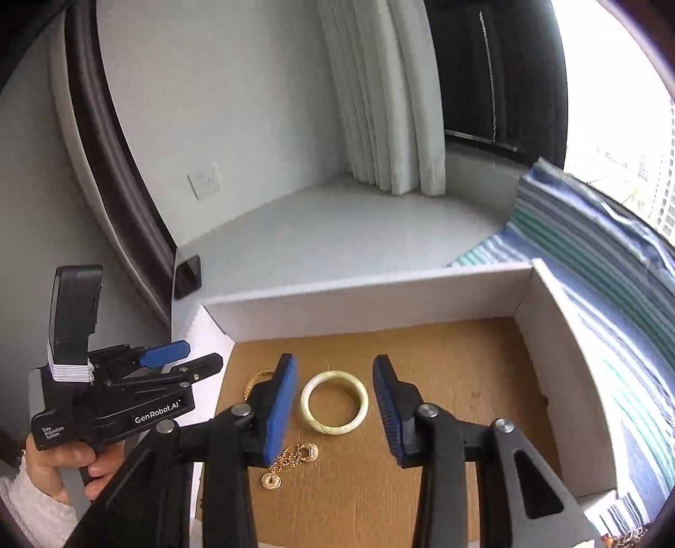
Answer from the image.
The range from the camera to the point at [444, 262] is 17.1 inches.
The camera is separated from the point at [177, 400] by 5.2 inches.
The picture puts the point at [220, 240] at a depth of 27.2 inches.
Of the point at [255, 131] and the point at [424, 300], the one nearer the lens is the point at [424, 300].
Judging by eye, the point at [281, 488] is 8.7 inches from the camera.
